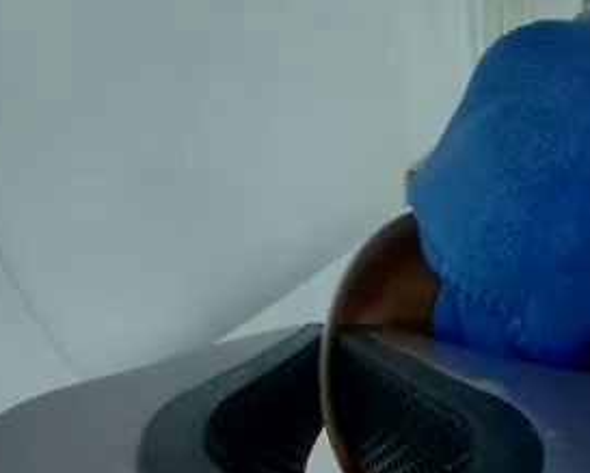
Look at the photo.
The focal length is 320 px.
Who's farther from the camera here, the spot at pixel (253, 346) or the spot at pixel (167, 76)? spot at pixel (167, 76)
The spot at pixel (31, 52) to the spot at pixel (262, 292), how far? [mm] 602
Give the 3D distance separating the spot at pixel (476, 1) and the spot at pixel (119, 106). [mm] 1708
